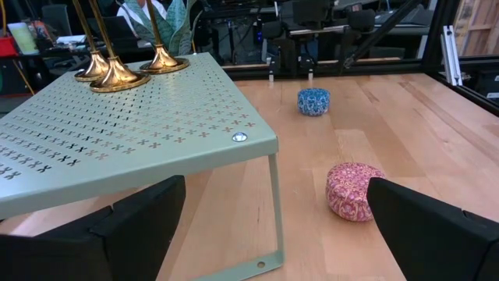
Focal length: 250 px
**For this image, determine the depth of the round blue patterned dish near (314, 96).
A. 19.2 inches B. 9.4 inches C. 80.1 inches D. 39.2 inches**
A. 19.2 inches

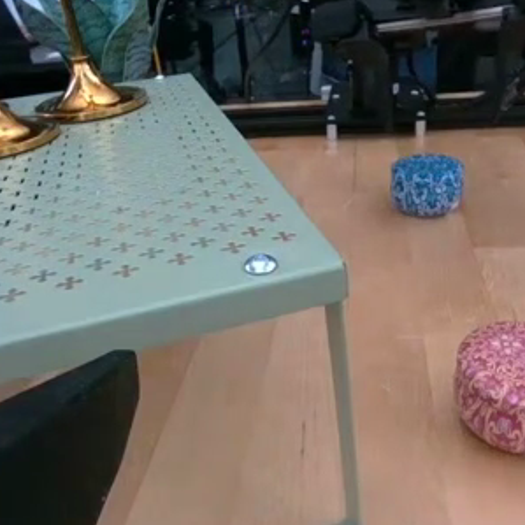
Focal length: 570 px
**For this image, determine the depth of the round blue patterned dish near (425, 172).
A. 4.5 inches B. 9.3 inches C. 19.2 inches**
C. 19.2 inches

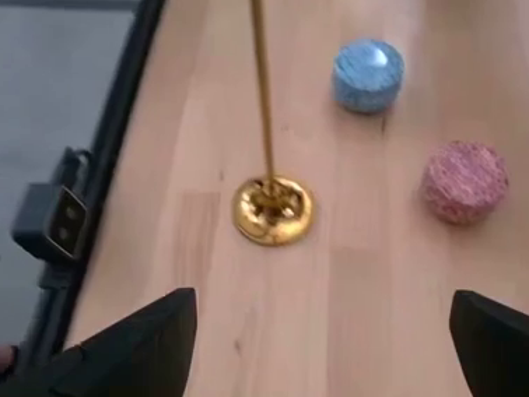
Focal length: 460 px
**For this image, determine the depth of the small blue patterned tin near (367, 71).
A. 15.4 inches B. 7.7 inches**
A. 15.4 inches

